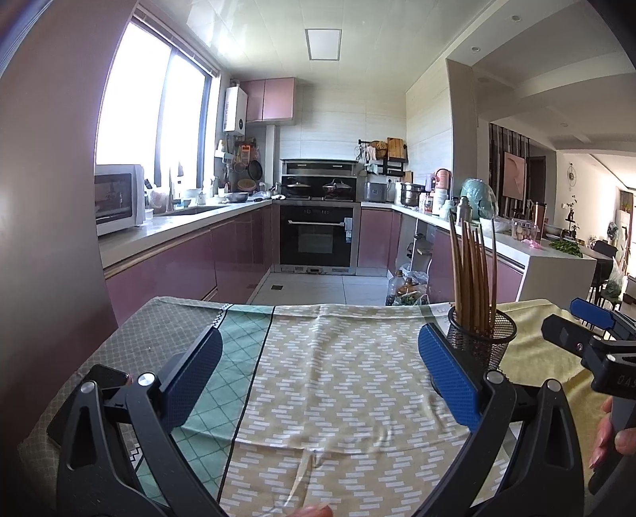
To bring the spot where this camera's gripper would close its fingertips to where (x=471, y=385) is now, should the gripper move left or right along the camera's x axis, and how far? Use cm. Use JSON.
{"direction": "right", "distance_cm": 5.1}

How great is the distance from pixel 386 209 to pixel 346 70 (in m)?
1.630

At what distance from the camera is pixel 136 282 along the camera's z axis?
1.914 ft

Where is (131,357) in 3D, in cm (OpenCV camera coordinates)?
(-27.0, 14.3, 25.1)

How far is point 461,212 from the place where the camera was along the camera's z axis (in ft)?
4.291

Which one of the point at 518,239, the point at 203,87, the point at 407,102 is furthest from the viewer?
the point at 407,102

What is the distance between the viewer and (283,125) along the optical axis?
2.704 meters

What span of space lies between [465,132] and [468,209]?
2.696 ft

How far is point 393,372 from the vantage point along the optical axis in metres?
0.285

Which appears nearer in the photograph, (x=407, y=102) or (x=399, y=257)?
(x=399, y=257)

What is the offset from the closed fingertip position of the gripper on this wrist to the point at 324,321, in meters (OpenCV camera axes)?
(0.007, 0.070, 0.266)

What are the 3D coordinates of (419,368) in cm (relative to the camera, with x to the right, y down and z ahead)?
(13.4, 15.0, 28.7)

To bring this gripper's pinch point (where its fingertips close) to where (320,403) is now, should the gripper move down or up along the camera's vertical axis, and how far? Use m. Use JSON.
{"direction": "down", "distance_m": 0.126}

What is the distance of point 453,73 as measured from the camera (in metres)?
1.405

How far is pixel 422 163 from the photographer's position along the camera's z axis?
229.9 centimetres

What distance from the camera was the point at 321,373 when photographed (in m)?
0.285

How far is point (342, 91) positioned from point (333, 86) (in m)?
0.133

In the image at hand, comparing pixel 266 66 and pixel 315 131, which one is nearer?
pixel 266 66

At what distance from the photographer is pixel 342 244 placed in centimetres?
255.7

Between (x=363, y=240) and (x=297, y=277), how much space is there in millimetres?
797

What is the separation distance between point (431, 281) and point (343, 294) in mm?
912

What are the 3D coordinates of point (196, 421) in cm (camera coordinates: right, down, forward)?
(-12.7, 16.9, 18.7)

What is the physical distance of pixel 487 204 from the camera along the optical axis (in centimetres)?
144.8

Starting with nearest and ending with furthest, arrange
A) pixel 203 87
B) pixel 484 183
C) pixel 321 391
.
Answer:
pixel 321 391 → pixel 484 183 → pixel 203 87

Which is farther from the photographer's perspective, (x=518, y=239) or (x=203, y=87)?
(x=203, y=87)

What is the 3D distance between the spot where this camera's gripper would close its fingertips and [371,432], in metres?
0.163

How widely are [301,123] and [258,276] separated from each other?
1941 millimetres
